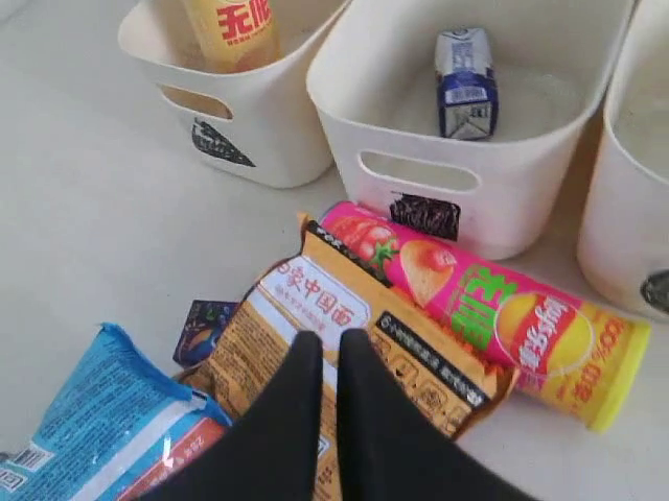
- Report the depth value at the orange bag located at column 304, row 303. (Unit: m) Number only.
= 0.326
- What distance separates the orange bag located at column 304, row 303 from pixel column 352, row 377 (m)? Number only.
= 0.236
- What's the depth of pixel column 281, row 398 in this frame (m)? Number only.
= 0.086
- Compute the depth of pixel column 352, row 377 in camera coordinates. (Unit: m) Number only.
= 0.093
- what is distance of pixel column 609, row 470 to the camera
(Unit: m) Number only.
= 0.304
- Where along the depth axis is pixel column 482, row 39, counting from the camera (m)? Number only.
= 0.480
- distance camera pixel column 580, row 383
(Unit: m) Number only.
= 0.276
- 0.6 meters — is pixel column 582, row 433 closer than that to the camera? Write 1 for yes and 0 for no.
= 1
